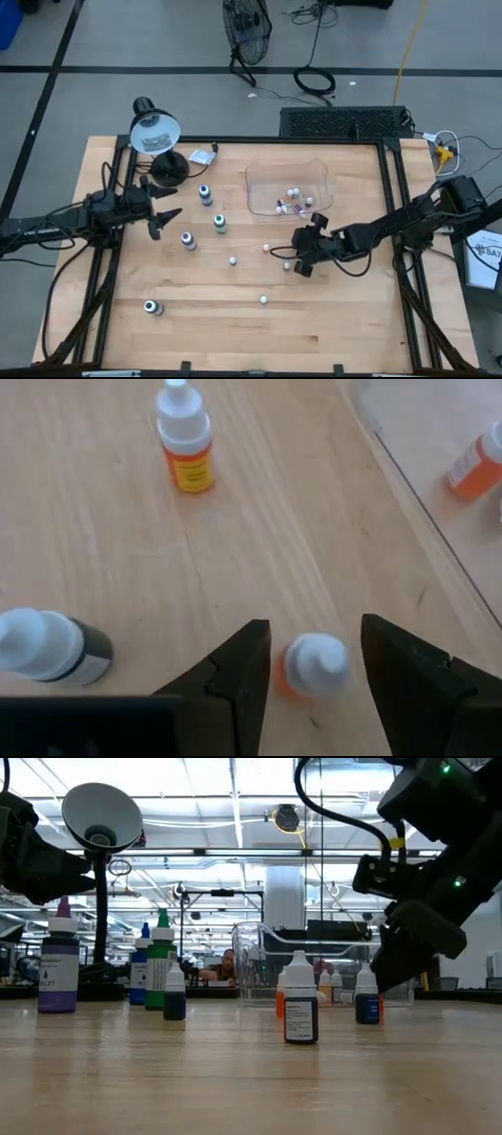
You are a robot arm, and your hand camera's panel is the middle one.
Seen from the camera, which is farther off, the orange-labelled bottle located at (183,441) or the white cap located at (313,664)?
The orange-labelled bottle
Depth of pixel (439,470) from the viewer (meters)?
~0.154 meters
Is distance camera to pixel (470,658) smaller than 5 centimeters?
No
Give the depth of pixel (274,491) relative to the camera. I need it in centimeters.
~14.7 centimeters
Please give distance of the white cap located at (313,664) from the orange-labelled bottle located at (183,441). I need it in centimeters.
~8.4 centimeters
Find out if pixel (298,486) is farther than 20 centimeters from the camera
No
